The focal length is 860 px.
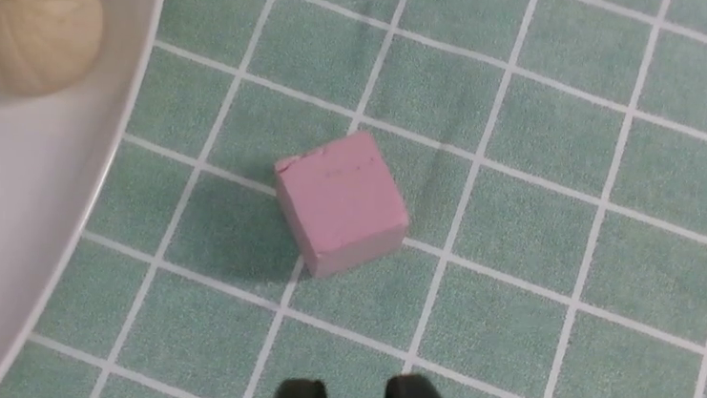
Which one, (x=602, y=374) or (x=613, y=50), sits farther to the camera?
(x=613, y=50)

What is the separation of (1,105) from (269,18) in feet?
0.360

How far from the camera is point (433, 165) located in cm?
33.7

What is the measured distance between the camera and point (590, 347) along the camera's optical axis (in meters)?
0.317

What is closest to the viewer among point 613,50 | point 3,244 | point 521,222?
point 3,244

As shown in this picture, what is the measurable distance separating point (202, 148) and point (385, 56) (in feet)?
0.271

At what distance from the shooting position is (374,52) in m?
0.351

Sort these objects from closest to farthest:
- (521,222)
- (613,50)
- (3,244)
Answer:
(3,244), (521,222), (613,50)

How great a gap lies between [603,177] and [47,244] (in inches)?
8.23

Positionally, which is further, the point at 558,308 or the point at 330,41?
the point at 330,41

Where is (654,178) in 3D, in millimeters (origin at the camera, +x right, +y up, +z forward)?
(115, 8, 339)

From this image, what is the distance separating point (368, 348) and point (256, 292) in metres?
0.046

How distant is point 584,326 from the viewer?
0.319m

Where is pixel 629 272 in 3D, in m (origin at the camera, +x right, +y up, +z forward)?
(0.102, -0.027, 0.327)

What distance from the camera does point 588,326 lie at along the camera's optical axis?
319 millimetres

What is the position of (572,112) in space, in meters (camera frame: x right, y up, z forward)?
(0.086, 0.034, 0.347)

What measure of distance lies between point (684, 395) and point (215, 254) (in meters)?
0.176

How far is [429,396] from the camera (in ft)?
0.351

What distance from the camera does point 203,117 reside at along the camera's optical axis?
339mm

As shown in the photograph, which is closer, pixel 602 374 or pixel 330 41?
pixel 602 374

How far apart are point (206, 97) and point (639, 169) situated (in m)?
0.171

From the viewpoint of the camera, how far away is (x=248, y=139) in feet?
1.103

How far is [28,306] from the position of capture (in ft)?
0.959
